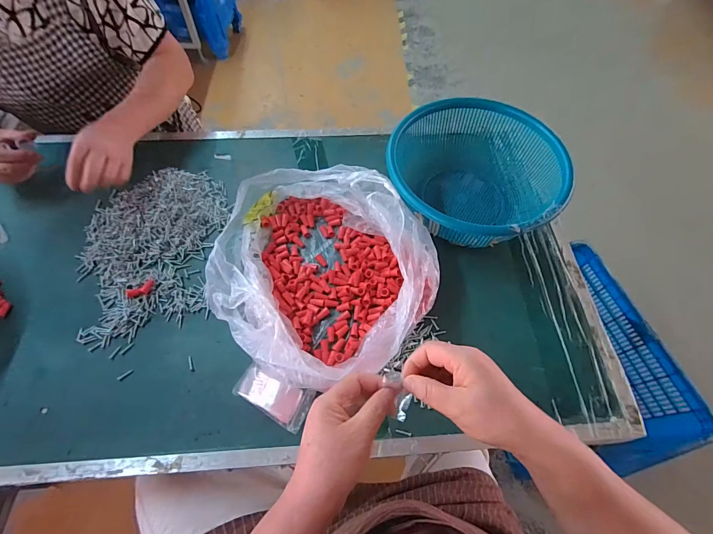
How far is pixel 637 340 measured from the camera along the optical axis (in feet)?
3.36

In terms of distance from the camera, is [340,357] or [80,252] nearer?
[340,357]

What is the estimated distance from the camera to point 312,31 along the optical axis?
7.464 feet

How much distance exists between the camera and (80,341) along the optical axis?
19.94 inches

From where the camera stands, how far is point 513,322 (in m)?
0.54

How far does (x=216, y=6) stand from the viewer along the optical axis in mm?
1989

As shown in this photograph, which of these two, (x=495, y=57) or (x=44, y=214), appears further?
(x=495, y=57)

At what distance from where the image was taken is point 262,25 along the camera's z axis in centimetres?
230.0

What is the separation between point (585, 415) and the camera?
0.48m

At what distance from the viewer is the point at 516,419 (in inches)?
11.06

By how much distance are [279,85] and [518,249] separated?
1840 millimetres

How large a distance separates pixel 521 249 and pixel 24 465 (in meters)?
0.77

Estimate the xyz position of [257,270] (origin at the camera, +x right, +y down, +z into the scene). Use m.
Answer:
(-0.143, 0.005, 0.506)

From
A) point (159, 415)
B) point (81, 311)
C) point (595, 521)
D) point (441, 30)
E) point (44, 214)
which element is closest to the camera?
point (595, 521)

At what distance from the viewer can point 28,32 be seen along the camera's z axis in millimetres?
604

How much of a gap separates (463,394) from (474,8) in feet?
8.88

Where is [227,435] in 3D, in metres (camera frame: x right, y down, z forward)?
(-0.170, 0.223, 0.465)

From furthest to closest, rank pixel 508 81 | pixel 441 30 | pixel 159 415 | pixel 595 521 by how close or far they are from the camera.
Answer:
pixel 441 30, pixel 508 81, pixel 159 415, pixel 595 521

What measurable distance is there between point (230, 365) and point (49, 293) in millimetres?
311

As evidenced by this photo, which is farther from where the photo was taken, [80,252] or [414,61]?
[414,61]

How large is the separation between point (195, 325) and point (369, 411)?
12.91 inches

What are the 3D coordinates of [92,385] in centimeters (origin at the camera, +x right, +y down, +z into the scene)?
(-36.3, 16.2, 48.4)

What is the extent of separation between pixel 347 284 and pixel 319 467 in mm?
304
